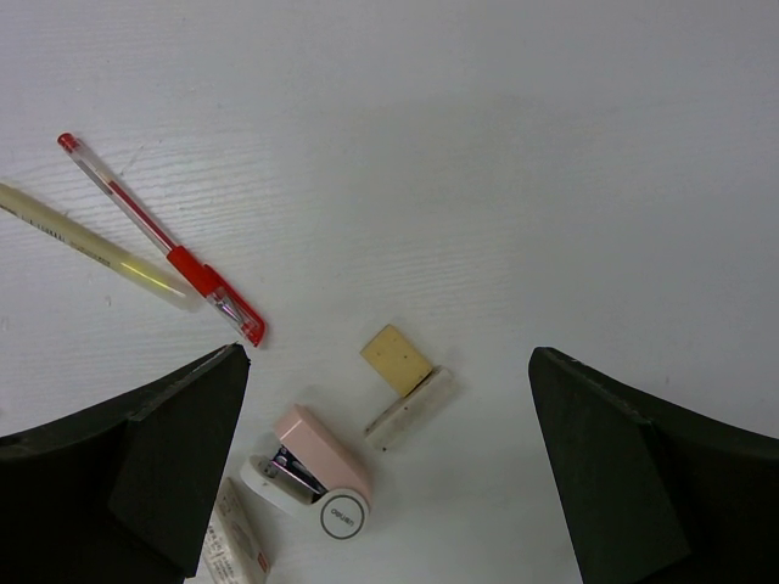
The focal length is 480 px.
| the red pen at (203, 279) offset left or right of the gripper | left by 0.093 m |
